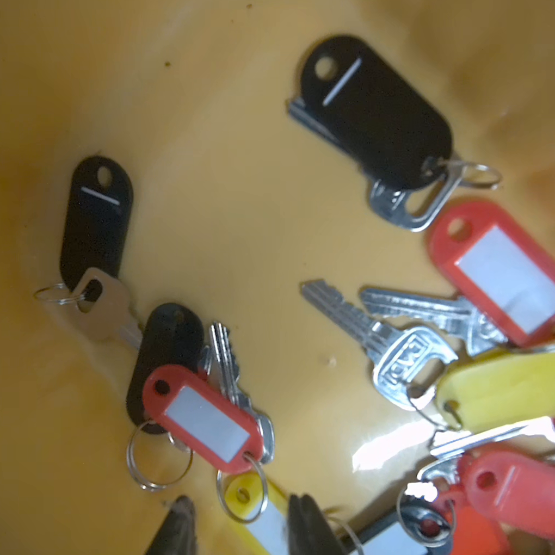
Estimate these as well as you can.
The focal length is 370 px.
How far do the fingertips need to slide left or right to match up with the black-tagged key at (102, 188)?
[1] left: 0.05 m [2] right: 0.05 m

[1] left: 0.05 m

How far do the fingertips need to slide left or right to match up with the red-tagged key at (490, 258)?
[1] right: 0.07 m [2] left: 0.07 m

[1] right: 0.07 m

How far do the fingertips need to slide left or right to match up with the silver key at (399, 351)?
[1] left: 0.05 m [2] right: 0.05 m

[2] right: 0.05 m

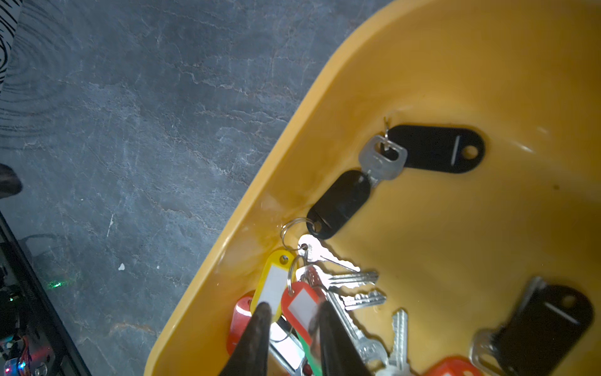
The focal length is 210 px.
How far do the fingertips need to slide left or right to match up with the silver key at (382, 169)?
[1] right: 0.05 m [2] left: 0.05 m

[1] right: 0.05 m

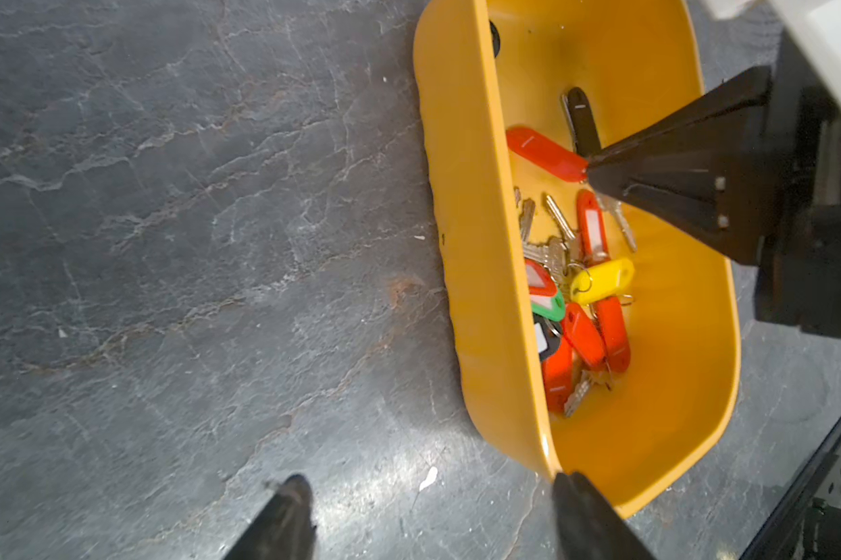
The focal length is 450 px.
How far do the fingertips need to slide left or right to match up with the red-tagged key at (610, 320)?
[1] right: 0.11 m [2] left: 0.11 m

[1] right: 0.11 m

